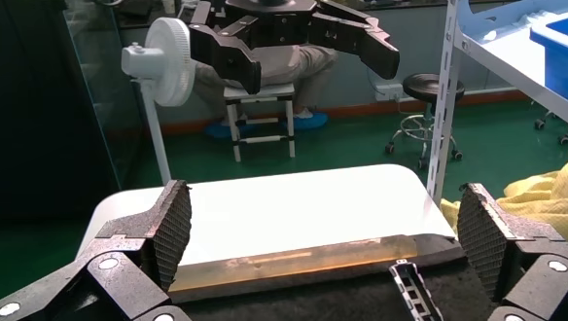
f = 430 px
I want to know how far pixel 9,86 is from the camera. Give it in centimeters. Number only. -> 162.6
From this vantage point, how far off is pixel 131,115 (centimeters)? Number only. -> 234.1
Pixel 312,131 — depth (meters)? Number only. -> 2.690
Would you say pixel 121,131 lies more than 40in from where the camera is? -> Yes
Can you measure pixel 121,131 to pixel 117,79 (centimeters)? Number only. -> 26.7
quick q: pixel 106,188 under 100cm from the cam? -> No
